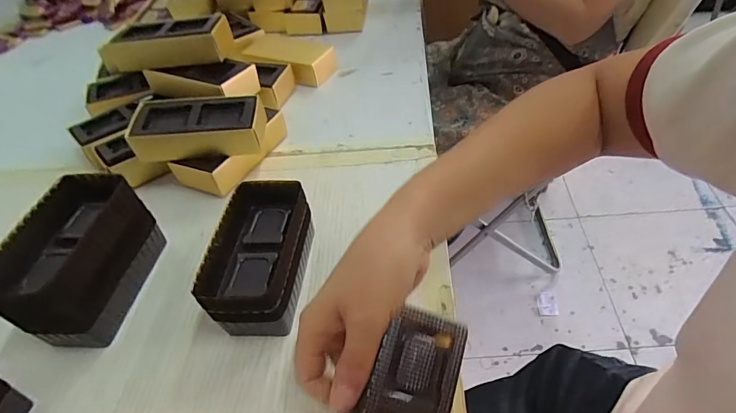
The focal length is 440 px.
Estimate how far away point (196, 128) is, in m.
0.412
